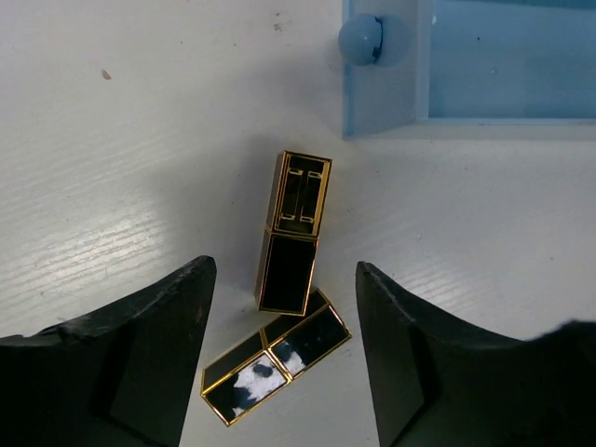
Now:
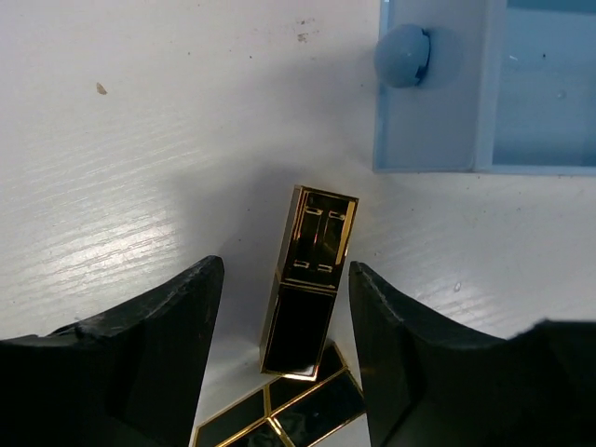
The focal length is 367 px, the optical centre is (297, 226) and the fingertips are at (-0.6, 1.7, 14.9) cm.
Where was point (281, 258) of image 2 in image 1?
[269, 214]
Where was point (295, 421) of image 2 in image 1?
[288, 351]
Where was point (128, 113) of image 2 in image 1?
[130, 95]
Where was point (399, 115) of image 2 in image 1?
[362, 89]
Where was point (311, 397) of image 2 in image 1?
[301, 328]
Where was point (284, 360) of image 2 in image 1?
[277, 299]
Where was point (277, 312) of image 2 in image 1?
[269, 258]
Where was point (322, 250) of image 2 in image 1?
[304, 204]
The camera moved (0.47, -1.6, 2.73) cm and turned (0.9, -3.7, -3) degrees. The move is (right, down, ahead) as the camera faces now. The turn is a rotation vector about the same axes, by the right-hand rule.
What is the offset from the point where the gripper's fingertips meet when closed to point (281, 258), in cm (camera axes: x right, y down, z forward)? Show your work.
Match in image 1: (269, 214)
Lens distortion: small
Without the rotation = (269, 214) rotated by (-0.9, 3.7, 3) degrees = (293, 219)
Disparity in y = 219 - 258 = -39 px
Pixels from centre = 219 - 226 = -7 px
Depth = (focal length × move down - pixels from centre × move ahead) / disparity = (367 × (-1.6) - (-7) × 2.73) / (-39) = (-587.2 - (-19.11)) / (-39) = -568.09 / (-39) = 14.6 cm
Right of the camera = (x - centre x) × depth / focal length = (281 - 297) × 14.6 / 367 = -0.6 cm
Down from the camera = (y - centre y) × depth / focal length = (258 - 226) × 14.6 / 367 = 1.3 cm
Offset = (right, down, depth) - fingertips = (-0.6, 1.3, 14.6) - (-0.6, 1.7, 14.9) = (0.0, -0.4, -0.3) cm
Between the fingers? yes
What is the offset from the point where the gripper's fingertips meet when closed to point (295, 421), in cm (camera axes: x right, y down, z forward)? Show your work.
Match in image 1: (288, 351)
Lens distortion: small
Without the rotation = (288, 351) rotated by (-0.9, 3.7, 3) degrees = (305, 357)
Disparity in y = 357 - 421 = -64 px
Pixels from centre = 357 - 226 = 131 px
Depth = (focal length × move down - pixels from centre × move ahead) / disparity = (367 × (-1.6) - 131 × 2.73) / (-64) = (-587.2 - 357.63) / (-64) = -944.83 / (-64) = 14.8 cm
Right of the camera = (x - centre x) × depth / focal length = (295 - 297) × 14.8 / 367 = -0.1 cm
Down from the camera = (y - centre y) × depth / focal length = (421 - 226) × 14.8 / 367 = 7.9 cm
Offset = (right, down, depth) - fingertips = (-0.1, 7.9, 14.8) - (-0.6, 1.7, 14.9) = (0.5, 6.2, -0.1) cm
Between the fingers? no
